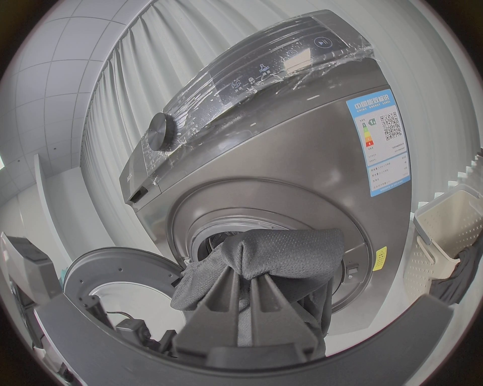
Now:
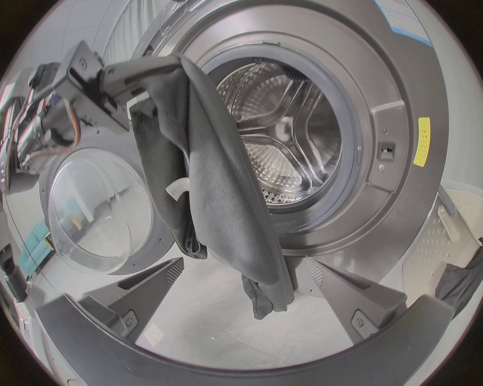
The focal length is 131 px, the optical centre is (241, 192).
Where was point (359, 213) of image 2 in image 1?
[341, 296]
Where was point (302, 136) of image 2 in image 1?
hidden
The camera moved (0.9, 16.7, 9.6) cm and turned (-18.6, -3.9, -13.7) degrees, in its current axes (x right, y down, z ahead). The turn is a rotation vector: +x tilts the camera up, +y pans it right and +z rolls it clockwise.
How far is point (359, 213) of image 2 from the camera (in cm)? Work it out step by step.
Same point in image 1: (341, 296)
Lens distortion: too large to triangulate
Depth ≈ 14.6 cm
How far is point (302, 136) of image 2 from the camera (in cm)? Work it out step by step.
Same point in image 1: hidden, so can't triangulate
Depth ≈ 38.6 cm
